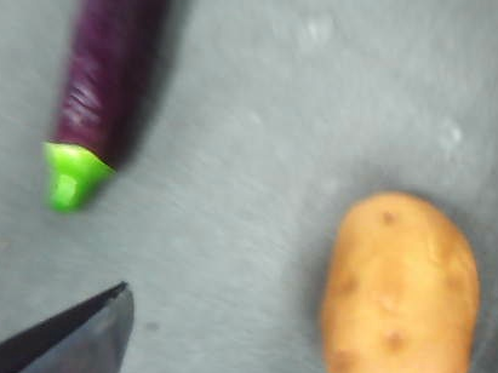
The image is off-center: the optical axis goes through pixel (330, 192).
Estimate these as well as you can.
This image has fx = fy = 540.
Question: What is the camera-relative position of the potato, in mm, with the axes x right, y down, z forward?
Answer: [27, 36, 203]

